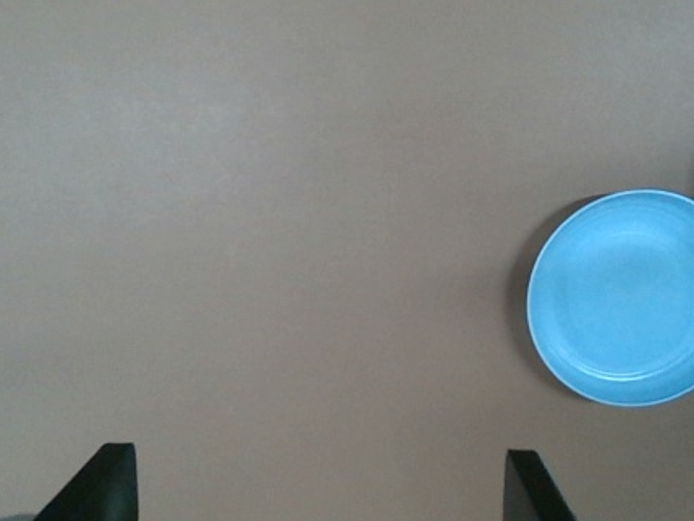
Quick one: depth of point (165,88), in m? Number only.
0.565
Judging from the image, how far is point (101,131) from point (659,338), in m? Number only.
0.551
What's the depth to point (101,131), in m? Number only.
0.575
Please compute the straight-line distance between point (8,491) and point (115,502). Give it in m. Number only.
0.603
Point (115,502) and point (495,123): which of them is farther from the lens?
point (495,123)
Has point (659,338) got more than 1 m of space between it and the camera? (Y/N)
N
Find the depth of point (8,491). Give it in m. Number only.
0.641
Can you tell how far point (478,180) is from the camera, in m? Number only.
0.567
